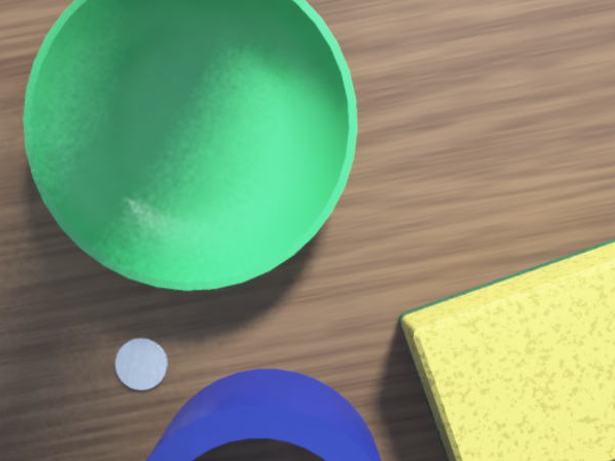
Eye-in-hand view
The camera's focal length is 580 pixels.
the coin at (141, 363) z-depth: 24.4 cm
depth to the spot at (588, 318): 21.0 cm
the spot at (246, 379) / the coin at (141, 363) distance: 4.7 cm
the sponge at (548, 367) distance to camera: 21.0 cm
farther of the spot at (475, 233) and the spot at (605, 423): the spot at (475, 233)
camera-to-bowl at (190, 122) distance: 23.9 cm
